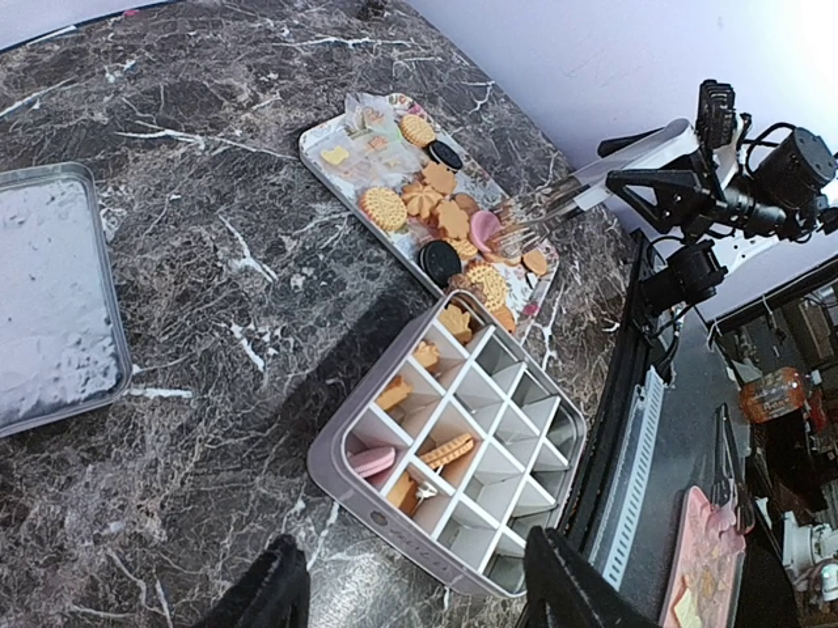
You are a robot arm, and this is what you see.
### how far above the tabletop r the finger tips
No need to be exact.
8in

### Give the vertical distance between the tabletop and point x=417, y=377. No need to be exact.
2in

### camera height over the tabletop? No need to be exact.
11in

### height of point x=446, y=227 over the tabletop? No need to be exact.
1in

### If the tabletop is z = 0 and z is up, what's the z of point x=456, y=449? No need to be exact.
2in

